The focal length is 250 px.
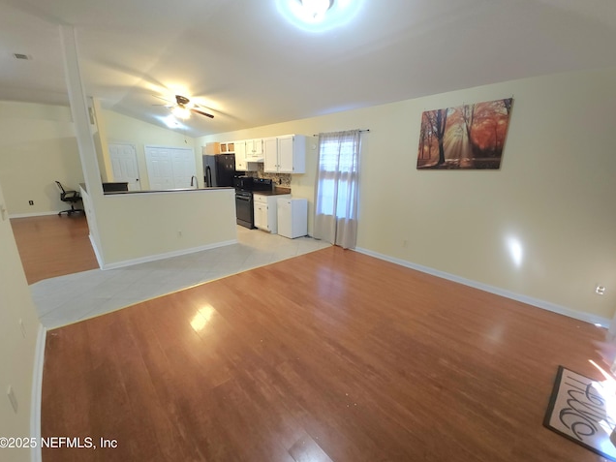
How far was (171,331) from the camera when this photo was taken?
219 cm

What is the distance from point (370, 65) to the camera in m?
2.82

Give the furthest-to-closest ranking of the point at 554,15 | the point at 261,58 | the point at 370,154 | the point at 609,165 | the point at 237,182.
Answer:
the point at 237,182
the point at 370,154
the point at 261,58
the point at 609,165
the point at 554,15

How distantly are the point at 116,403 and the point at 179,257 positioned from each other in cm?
264

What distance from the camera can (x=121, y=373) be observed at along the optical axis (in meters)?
1.74

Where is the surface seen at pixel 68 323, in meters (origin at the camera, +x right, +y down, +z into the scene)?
(-2.23, 0.85, 2.26)

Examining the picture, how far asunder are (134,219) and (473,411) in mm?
4254

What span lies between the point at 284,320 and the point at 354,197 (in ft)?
8.45

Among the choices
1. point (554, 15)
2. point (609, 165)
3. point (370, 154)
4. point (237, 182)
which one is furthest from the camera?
point (237, 182)

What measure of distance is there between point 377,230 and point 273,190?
2.72 metres

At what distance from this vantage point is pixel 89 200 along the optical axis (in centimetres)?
345

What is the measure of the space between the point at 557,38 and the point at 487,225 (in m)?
1.82

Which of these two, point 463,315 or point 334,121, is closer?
point 463,315

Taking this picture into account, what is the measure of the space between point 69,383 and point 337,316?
2.10m

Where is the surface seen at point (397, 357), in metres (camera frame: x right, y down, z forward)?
(0.72, 1.02, 1.97)

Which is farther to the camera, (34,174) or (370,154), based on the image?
(34,174)

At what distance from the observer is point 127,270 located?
3.37 m

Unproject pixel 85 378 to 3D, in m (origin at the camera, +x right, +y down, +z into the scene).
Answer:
(-1.54, 1.02, 1.69)

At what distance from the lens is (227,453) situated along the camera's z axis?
4.21 ft

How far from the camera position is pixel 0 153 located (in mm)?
5960

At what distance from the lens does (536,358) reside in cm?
201

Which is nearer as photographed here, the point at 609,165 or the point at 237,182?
the point at 609,165

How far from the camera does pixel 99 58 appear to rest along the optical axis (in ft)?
11.6
